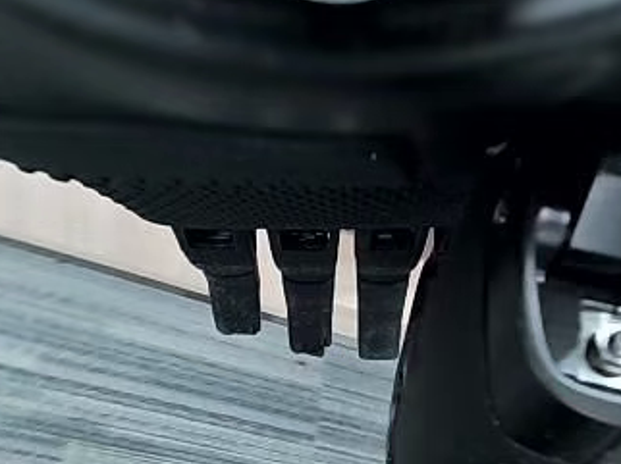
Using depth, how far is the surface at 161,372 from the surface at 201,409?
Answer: Approx. 0.065 meters.
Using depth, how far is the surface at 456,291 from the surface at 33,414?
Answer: Approx. 0.661 meters.
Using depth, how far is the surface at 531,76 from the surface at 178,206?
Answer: Approx. 0.051 meters.
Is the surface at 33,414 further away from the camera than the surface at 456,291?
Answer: Yes.
